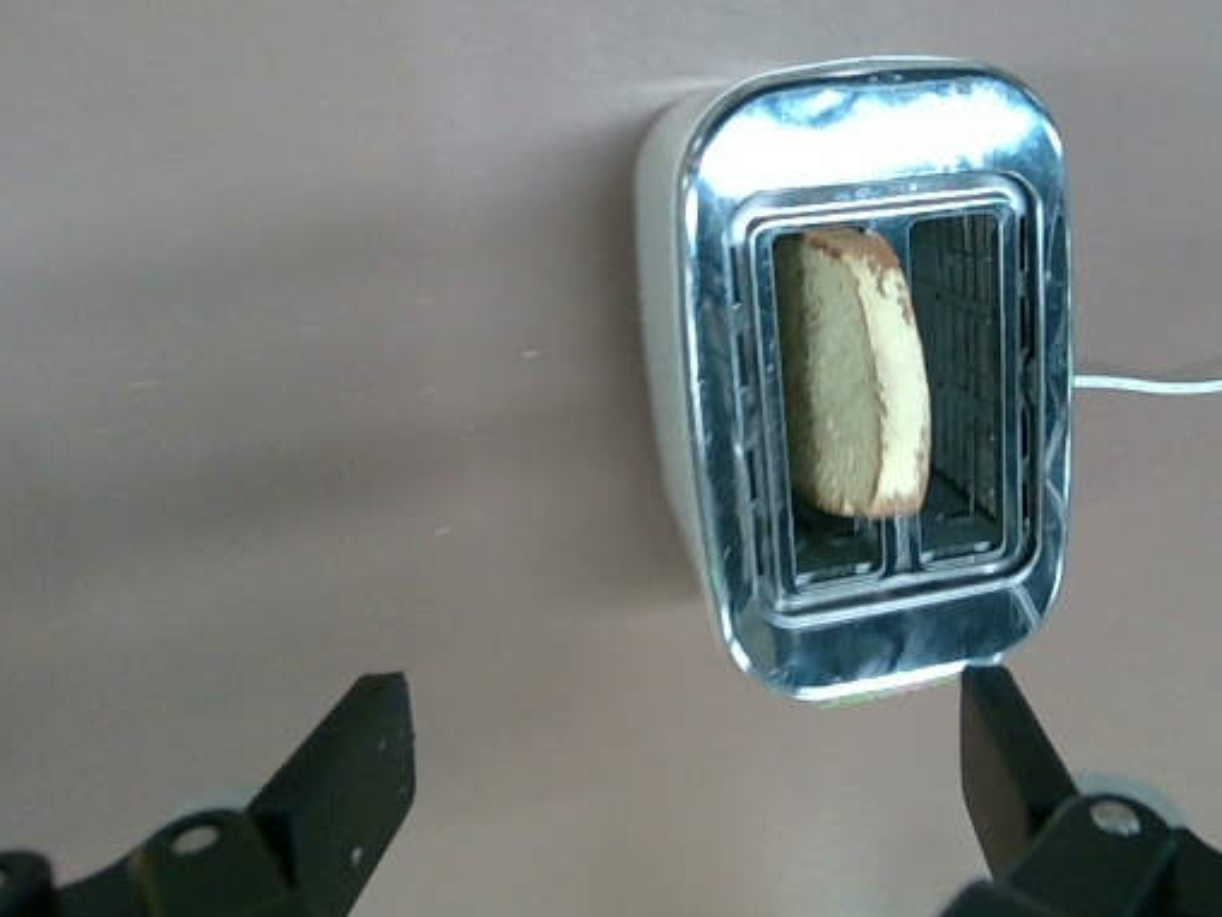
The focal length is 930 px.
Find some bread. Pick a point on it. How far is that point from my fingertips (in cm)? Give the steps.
Where the fingertips would meet: at (688, 687), depth ~ 16.4 cm
Bread: at (852, 357), depth ~ 32.0 cm
Ahead = object depth - fingertip depth = 32.0 - 16.4 = 15.6 cm
Right of the fingertips ~ 4.6 cm
Down from the fingertips ~ -5.7 cm
Straight-line distance = sqrt(ahead**2 + right**2 + down**2) = sqrt(15.6**2 + 4.6**2 + (-5.7)**2) = 17.2 cm
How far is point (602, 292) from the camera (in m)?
0.500
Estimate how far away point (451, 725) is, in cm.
53.6
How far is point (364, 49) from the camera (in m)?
0.450
